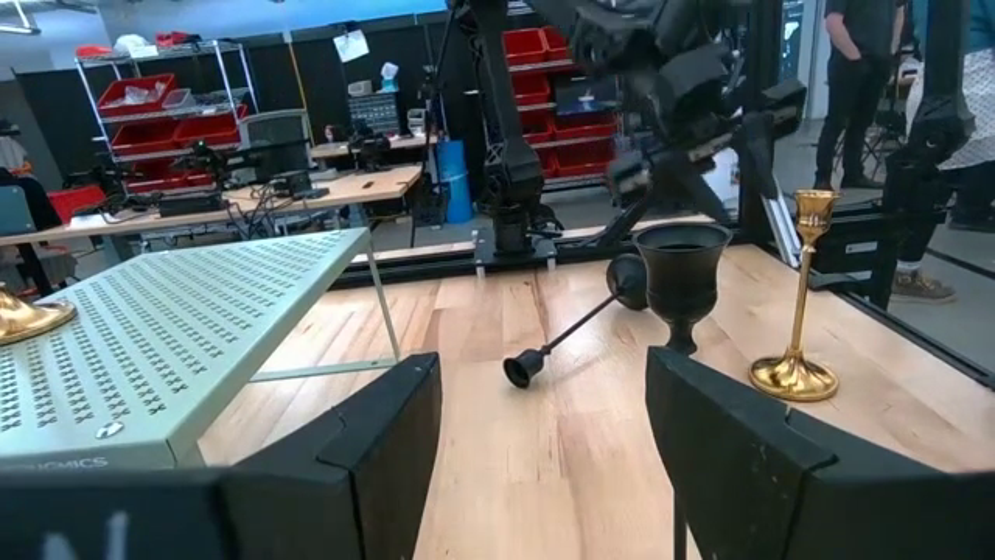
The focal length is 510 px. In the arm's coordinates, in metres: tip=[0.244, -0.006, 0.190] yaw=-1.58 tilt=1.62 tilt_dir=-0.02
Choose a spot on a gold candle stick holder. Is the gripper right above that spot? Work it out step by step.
Gold candle stick holder: pixel (789, 378)
Going straight down, the gripper lands: below the image
Error right in the image: about 0.210 m
Error up in the image: about 0.273 m
Image right, in the arm's axes = (cos(yaw), sin(yaw)) = (cos(-1.58), sin(-1.58)) = (-0.009, -1.000)
Image up, in the arm's axes = (-sin(yaw), cos(yaw)) = (1.000, -0.009)
Move = error right * image right + error up * image up = 0.210 * (-0.009, -1.000) + 0.273 * (1.000, -0.009) = (0.271, -0.212) m
Goal = tip + move = (0.244, -0.006) + (0.271, -0.212) = (0.515, -0.218) m
Length of the move = sqrt(0.271^2 + (-0.212)^2) = 0.344 m
Lined up (within 0.02 m)? 0.344 >= 0.02, so no
